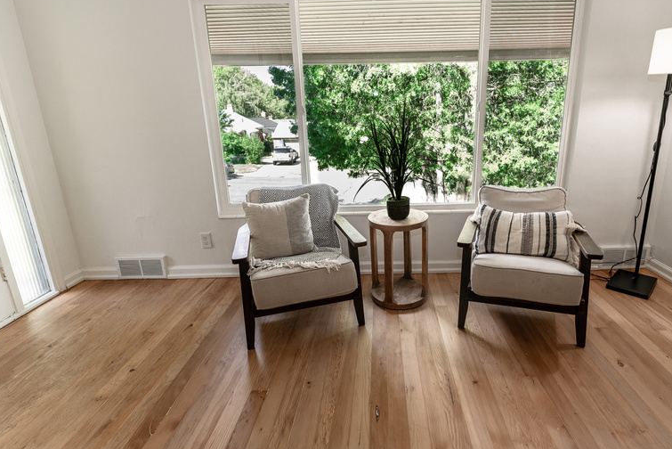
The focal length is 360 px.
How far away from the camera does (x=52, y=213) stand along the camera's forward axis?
3203 millimetres

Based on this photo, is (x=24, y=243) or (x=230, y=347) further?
(x=24, y=243)

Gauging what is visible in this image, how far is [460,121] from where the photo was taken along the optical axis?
2813mm

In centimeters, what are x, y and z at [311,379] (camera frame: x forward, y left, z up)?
(201, 11, -83)

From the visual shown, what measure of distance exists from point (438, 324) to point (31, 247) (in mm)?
3202

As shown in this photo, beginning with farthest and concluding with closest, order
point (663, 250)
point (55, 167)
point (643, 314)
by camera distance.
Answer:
1. point (55, 167)
2. point (663, 250)
3. point (643, 314)

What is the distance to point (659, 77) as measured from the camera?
2.39 meters

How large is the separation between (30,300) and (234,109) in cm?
215

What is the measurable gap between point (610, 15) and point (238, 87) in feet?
9.55

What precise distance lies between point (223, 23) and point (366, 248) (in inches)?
83.7

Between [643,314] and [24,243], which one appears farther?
[24,243]

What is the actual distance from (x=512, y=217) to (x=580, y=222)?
1.07m

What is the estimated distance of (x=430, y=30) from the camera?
264 cm

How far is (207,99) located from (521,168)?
106 inches

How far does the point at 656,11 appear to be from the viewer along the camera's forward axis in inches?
89.6

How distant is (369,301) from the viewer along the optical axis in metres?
2.74

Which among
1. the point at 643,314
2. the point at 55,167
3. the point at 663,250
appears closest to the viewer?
the point at 643,314

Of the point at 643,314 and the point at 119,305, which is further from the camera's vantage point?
the point at 119,305

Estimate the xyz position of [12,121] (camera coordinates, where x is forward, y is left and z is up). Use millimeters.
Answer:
(2898, 2339, 769)

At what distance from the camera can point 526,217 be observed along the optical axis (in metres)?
2.23

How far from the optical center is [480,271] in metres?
2.09

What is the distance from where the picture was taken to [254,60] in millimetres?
2861

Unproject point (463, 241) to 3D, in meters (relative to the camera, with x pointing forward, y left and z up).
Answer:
(2.14, -0.80, -0.10)
